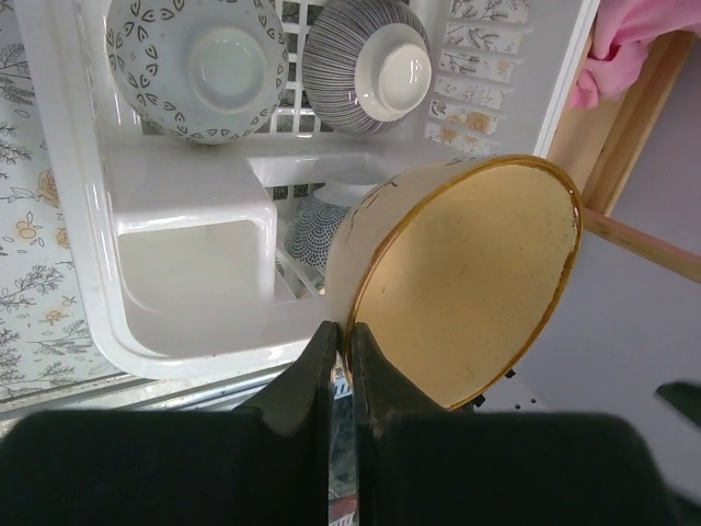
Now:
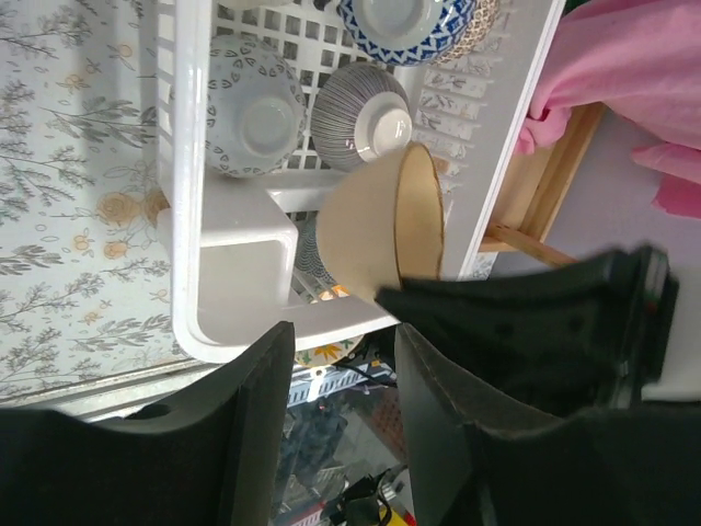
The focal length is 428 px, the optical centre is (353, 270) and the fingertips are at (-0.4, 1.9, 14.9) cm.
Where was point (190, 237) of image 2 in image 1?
[93, 222]
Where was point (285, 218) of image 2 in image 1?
[261, 193]
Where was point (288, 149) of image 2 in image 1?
[264, 103]
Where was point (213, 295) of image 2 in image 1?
[170, 290]
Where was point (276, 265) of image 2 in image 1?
[255, 251]
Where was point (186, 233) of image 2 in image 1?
[85, 216]
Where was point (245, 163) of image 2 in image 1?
[208, 123]
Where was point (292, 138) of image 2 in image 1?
[268, 87]
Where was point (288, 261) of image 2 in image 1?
[268, 246]
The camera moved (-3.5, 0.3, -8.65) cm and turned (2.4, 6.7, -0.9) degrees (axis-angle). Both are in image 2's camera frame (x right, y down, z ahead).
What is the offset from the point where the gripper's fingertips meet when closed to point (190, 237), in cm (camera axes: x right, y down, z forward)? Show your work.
In image 1: (93, 222)
Lens distortion: small
Corrected for the turn = (93, 222) rotated by (-2.4, -6.7, 0.9) degrees = (21, 232)
Disparity in x = 21 - 190 = -169 px
Pixels from centre = 21 - 353 = -332 px
Depth = (focal length * move right - pixels from centre * move ahead) / disparity = (428 * (-3.5) - (-332) * (-8.65)) / (-169) = (-1498 - 2871.8) / (-169) = -4369.8 / (-169) = 25.9 cm
Right of the camera = (x - centre x) * depth / focal length = (190 - 353) * 25.9 / 428 = -9.9 cm
Down from the camera = (y - centre y) * depth / focal length = (237 - 270) * 25.9 / 428 = -2.0 cm
From the fingertips = (right, down, depth) - fingertips = (-9.9, -2.0, 25.9) - (-0.4, 1.9, 14.9) = (-9.5, -3.9, 11.0) cm
Between the fingers? no
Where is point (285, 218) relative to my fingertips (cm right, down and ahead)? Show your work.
In image 1: (261, 193)
Lens distortion: small
Corrected for the turn = (261, 193) rotated by (-2.4, -6.7, 0.9) degrees = (209, 207)
Disparity in x = 209 - 285 = -76 px
Pixels from centre = 209 - 353 = -144 px
Depth = (focal length * move right - pixels from centre * move ahead) / disparity = (428 * (-3.5) - (-144) * (-8.65)) / (-76) = (-1498 - 1245.6) / (-76) = -2743.6 / (-76) = 36.1 cm
Right of the camera = (x - centre x) * depth / focal length = (285 - 353) * 36.1 / 428 = -5.7 cm
Down from the camera = (y - centre y) * depth / focal length = (218 - 270) * 36.1 / 428 = -4.4 cm
From the fingertips = (right, down, depth) - fingertips = (-5.7, -4.4, 36.1) - (-0.4, 1.9, 14.9) = (-5.3, -6.3, 21.2) cm
Between the fingers? no
